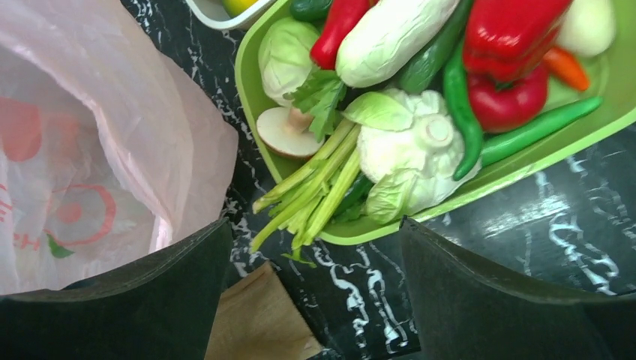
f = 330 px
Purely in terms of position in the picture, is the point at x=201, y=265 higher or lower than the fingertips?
Lower.

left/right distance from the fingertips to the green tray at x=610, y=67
Right: 275 mm.

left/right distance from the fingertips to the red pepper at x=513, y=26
Right: 144 mm.

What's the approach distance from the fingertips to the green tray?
About 189 mm.

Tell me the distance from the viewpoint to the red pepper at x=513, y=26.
About 232 mm.

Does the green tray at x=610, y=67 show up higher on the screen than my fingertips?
Yes.

